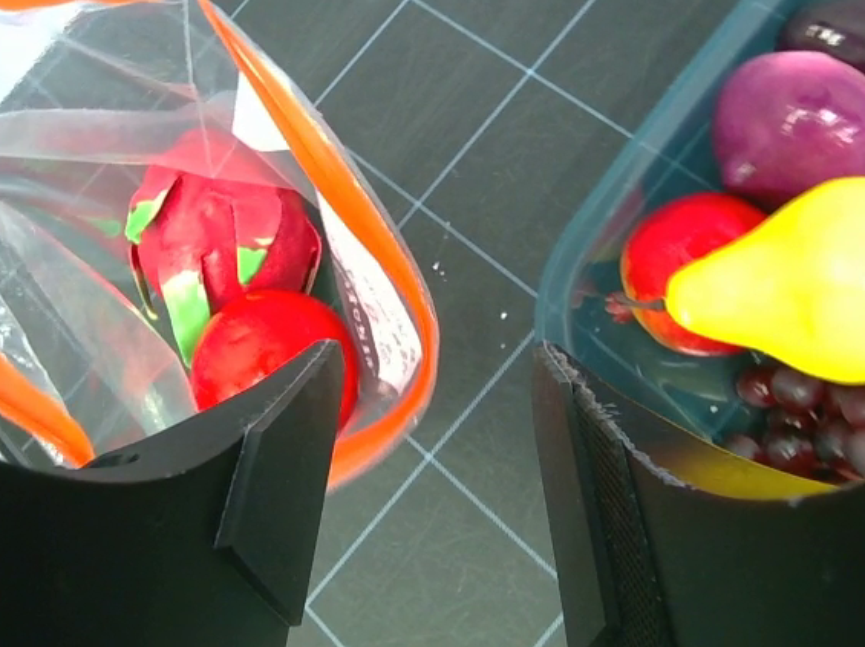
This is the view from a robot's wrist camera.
### In a horizontally mirrored copy of this shot, the red fruit located at x=261, y=331 sits on which side of the yellow pear located at x=825, y=288, right or left?
A: left B: right
B

### When the yellow pear located at x=825, y=288 is pulled away from the white label located at x=372, y=292, which side of the yellow pear located at x=825, y=288 goes last, left or right?
A: left B: right
A

